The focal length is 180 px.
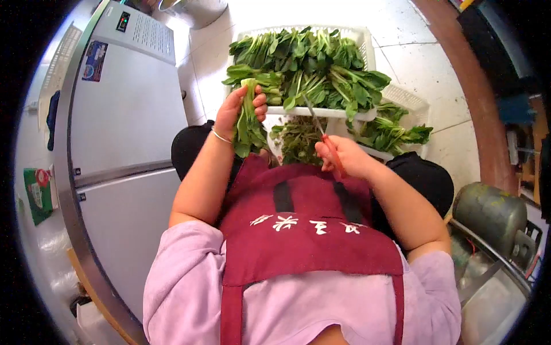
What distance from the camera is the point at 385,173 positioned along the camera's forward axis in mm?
275

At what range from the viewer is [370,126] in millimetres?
696

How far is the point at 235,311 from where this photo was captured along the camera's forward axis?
0.408 feet

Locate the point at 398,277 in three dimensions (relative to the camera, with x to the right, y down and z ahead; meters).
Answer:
(0.140, 0.120, 0.160)

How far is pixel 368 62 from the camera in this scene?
1.253ft

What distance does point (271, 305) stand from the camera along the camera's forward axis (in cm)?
13.9

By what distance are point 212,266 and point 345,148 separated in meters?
0.273

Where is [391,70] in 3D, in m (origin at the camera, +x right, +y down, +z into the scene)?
(0.543, -0.559, 0.652)

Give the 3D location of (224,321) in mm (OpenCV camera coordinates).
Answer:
(-55, 127, 114)

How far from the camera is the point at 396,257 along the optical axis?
0.603 ft

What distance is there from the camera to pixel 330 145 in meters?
0.294

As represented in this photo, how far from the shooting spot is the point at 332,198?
13.99 inches

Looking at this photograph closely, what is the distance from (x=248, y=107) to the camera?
29.8cm
